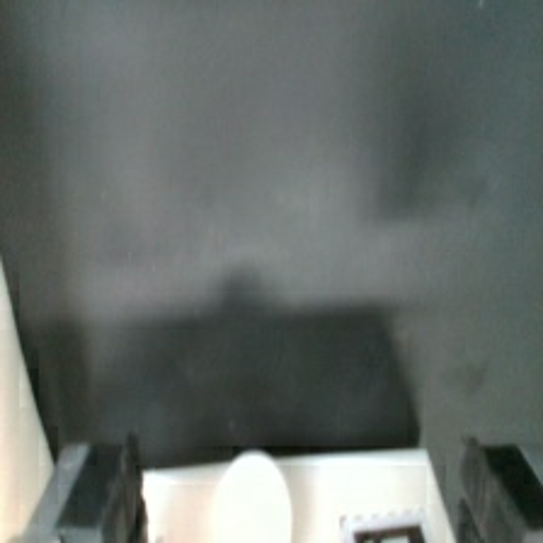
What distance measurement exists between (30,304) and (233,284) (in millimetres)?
51

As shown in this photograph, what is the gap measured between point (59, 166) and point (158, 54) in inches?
1.09

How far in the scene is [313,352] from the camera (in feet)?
0.36

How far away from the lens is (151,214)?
92 millimetres

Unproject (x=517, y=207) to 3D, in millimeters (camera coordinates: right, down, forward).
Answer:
(63, -9, 99)

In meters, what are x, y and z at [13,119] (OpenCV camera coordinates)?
(-0.057, -0.018, 0.083)

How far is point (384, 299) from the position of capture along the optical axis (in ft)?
0.34

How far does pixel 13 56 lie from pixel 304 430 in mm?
91

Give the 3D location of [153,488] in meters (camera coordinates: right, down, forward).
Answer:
(-0.035, 0.036, 0.112)

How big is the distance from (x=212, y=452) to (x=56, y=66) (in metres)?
0.07

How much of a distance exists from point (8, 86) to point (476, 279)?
117mm

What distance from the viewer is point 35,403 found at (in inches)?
4.20

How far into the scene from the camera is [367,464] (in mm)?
119

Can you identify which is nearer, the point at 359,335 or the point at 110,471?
the point at 110,471

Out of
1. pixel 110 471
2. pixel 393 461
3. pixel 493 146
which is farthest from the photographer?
pixel 393 461

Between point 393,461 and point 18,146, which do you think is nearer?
point 18,146

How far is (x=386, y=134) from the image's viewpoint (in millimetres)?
90

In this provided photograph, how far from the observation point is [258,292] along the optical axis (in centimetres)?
10.1

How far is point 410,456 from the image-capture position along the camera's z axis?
123mm

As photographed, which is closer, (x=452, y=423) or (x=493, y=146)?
(x=493, y=146)

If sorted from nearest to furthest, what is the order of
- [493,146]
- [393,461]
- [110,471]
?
[110,471] < [493,146] < [393,461]

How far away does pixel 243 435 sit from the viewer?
0.382ft
